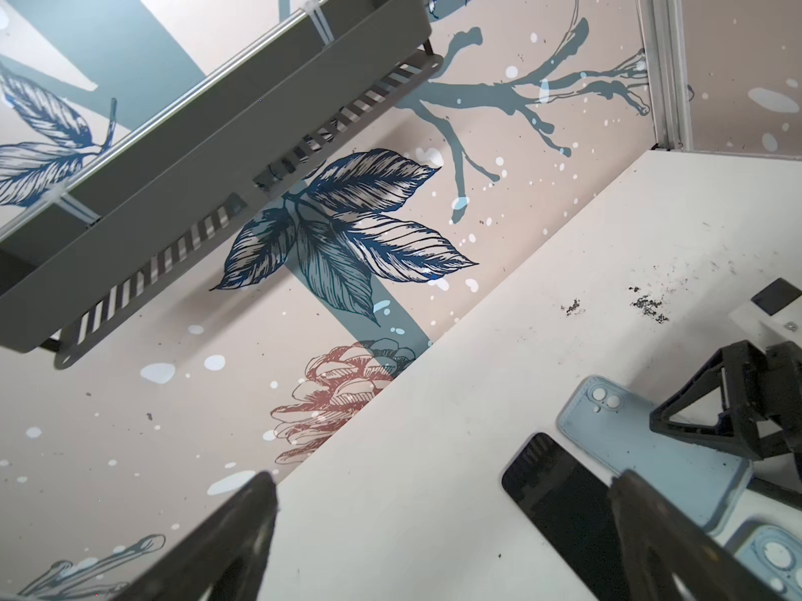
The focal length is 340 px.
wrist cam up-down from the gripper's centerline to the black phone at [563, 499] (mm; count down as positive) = +221
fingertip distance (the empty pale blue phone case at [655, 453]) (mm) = 309
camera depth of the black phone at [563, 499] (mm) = 322
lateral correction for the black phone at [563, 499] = right
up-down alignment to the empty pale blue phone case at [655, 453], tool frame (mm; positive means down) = +178
